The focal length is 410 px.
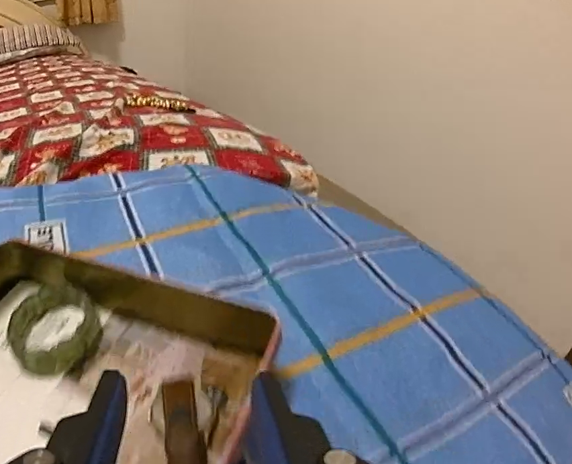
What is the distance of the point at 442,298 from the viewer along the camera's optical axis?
0.30 m

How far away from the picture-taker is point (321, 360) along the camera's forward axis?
0.803 ft

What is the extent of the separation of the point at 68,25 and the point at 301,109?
137.1 cm

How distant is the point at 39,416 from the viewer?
179mm

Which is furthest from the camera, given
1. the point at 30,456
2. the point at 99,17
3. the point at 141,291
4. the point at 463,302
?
the point at 99,17

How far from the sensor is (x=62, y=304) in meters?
0.25

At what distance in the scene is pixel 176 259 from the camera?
31.0cm

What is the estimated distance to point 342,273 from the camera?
0.31 metres

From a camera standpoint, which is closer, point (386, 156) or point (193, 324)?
point (193, 324)

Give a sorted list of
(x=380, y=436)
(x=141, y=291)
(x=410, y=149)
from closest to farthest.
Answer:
1. (x=380, y=436)
2. (x=141, y=291)
3. (x=410, y=149)

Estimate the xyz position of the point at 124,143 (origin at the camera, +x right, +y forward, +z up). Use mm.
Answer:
(-203, 495, 118)

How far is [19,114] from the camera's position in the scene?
691mm

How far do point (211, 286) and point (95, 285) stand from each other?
3.26 inches

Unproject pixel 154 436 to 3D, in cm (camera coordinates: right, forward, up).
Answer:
(-6.4, 18.5, -10.6)

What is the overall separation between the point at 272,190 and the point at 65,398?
27.7cm

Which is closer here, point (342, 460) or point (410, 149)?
point (342, 460)

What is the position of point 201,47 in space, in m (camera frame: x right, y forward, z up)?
(-0.431, 2.175, 1.076)

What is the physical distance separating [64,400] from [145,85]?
3.173ft

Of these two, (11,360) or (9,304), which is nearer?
(11,360)

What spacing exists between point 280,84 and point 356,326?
1.65m

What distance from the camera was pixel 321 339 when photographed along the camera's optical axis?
0.848 feet

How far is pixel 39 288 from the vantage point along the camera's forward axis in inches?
10.08

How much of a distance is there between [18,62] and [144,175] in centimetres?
158.4
